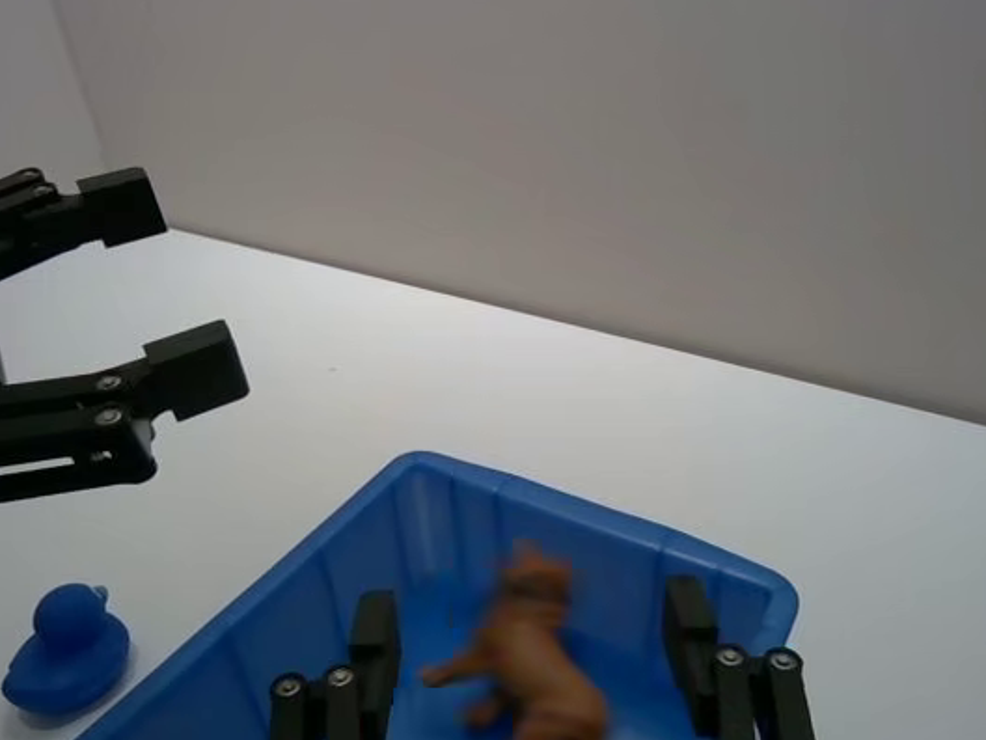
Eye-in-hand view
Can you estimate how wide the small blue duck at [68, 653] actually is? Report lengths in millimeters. Probably around 43 millimeters.
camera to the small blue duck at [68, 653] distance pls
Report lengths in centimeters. Estimated at 31.1 centimeters.
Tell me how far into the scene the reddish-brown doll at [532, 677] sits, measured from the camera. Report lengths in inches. About 10.9 inches.
